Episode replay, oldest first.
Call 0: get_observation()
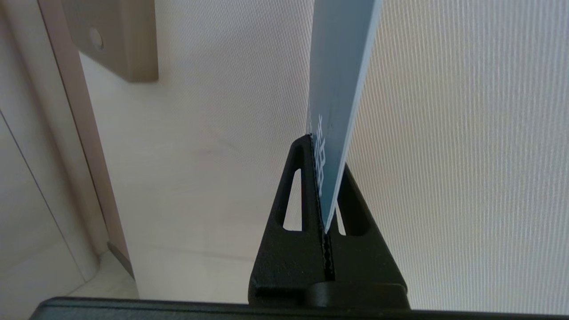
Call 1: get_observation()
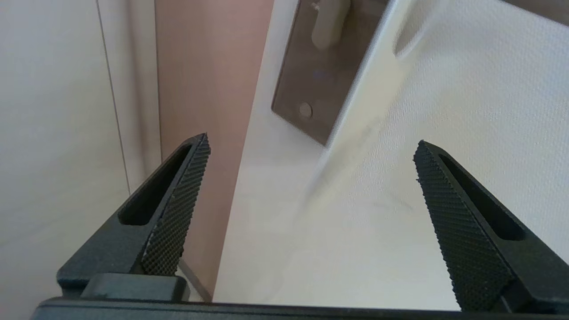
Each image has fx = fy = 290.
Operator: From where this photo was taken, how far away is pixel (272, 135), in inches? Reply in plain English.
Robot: Along the camera's viewing axis, pixel (272, 135) is 11.6 inches out.
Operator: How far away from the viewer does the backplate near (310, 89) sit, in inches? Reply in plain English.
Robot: The z-distance from the camera to the backplate near (310, 89) is 8.6 inches.
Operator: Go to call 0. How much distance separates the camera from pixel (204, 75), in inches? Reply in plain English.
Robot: Pixel (204, 75) lies at roughly 6.2 inches from the camera.
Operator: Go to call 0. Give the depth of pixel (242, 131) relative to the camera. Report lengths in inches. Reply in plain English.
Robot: The range from the camera to pixel (242, 131) is 6.3 inches.
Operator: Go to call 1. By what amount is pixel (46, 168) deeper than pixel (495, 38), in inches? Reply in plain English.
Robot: Depth-wise, pixel (46, 168) exceeds pixel (495, 38) by 12.9 inches.
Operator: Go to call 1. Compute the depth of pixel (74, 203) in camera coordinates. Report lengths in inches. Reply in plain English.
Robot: Measured from the camera, pixel (74, 203) is 22.1 inches away.
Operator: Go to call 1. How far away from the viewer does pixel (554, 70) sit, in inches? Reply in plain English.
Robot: The estimated depth of pixel (554, 70) from the camera is 5.5 inches.
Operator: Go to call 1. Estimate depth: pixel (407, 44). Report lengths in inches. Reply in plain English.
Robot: The z-distance from the camera to pixel (407, 44) is 6.9 inches.
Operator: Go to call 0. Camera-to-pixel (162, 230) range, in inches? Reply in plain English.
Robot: The distance from the camera to pixel (162, 230) comes out to 12.5 inches.
